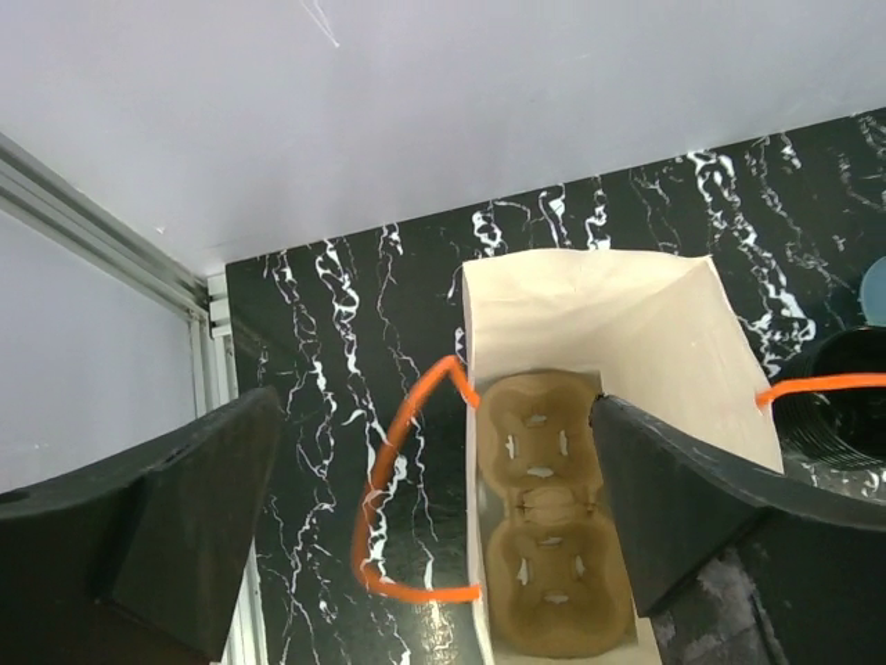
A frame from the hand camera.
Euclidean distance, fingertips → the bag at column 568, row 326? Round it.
My estimate: 8in.

